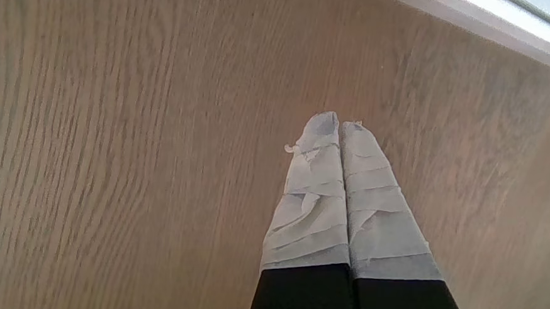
[INFO] the surface at column 219, row 100 depth estimate: 40.3 centimetres
[INFO] viewer distance to the surface at column 442, row 255: 70.5 centimetres
[INFO] farther target (the surface at column 112, row 289, the surface at column 437, row 158): the surface at column 437, row 158
[INFO] camera range to the surface at column 154, row 237: 40.7 centimetres
[INFO] the surface at column 238, row 224 depth from viewpoint: 45.5 centimetres
